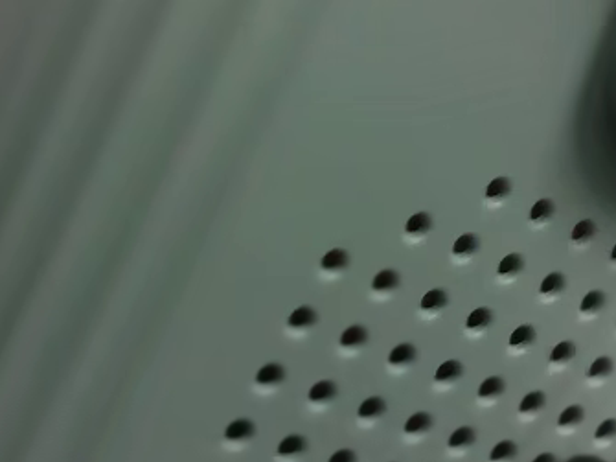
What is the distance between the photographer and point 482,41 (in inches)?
6.45

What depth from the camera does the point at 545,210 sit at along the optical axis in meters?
0.18

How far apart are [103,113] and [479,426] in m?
0.09

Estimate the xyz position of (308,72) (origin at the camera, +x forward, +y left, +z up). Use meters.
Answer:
(0.155, 0.000, 0.022)

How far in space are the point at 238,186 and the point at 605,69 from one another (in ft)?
0.20

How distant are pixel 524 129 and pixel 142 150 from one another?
0.06 metres

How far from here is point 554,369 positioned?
19.7 centimetres

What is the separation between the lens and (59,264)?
0.523 ft

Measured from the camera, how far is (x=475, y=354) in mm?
188

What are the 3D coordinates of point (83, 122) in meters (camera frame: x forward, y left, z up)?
(0.156, 0.031, 0.015)

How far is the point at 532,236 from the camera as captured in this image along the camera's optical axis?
18.3 cm

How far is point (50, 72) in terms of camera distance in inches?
6.28

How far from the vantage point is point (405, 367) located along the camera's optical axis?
0.602ft

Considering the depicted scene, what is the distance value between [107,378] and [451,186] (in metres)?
0.06

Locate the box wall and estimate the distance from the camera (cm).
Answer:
(267, 249), 16.3 cm
